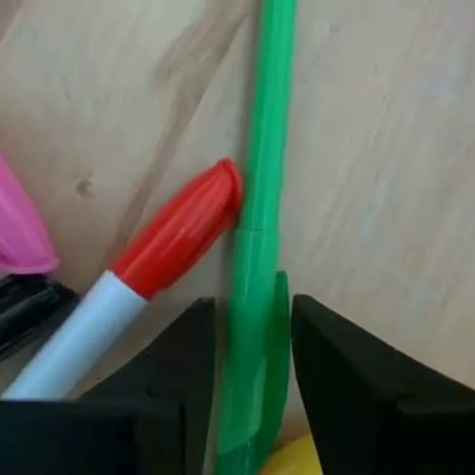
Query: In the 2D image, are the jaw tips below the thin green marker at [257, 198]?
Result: yes
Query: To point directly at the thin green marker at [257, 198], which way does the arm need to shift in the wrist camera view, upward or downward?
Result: up
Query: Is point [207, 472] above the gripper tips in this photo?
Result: no
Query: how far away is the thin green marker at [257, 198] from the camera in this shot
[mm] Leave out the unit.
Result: 104
